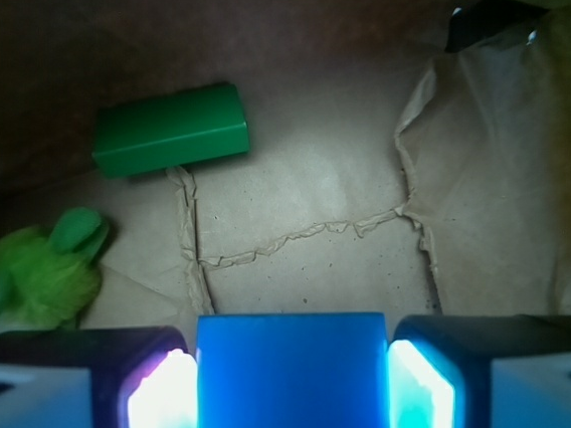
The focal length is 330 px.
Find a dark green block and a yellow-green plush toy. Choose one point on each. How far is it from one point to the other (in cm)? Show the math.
Dark green block: pixel (172, 129), depth ≈ 13.7 cm
Yellow-green plush toy: pixel (42, 272), depth ≈ 12.6 cm
Gap across the image ≈ 7.7 cm
Depth gap = 13.7 - 12.6 = 1.1 cm
Total distance = sqrt(gap across the image^2 + depth gap^2) = sqrt(7.7^2 + 1.1^2) = 7.8 cm
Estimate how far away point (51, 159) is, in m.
0.15
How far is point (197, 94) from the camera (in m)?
0.15
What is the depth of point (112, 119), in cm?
14.0
